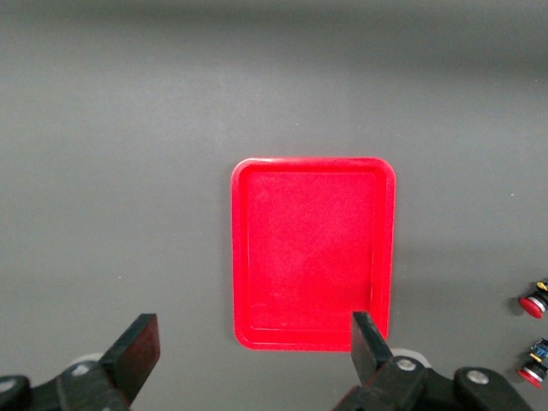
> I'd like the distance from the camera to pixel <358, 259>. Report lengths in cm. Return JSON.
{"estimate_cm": 57.6}
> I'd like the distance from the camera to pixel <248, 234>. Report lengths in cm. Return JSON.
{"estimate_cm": 57.8}
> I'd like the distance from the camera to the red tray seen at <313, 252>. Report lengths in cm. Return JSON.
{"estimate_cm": 57.8}
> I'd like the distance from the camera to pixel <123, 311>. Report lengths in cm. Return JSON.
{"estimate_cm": 60.7}
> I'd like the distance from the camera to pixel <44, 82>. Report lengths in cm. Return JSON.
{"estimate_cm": 56.0}
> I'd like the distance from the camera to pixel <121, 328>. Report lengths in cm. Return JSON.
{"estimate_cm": 61.1}
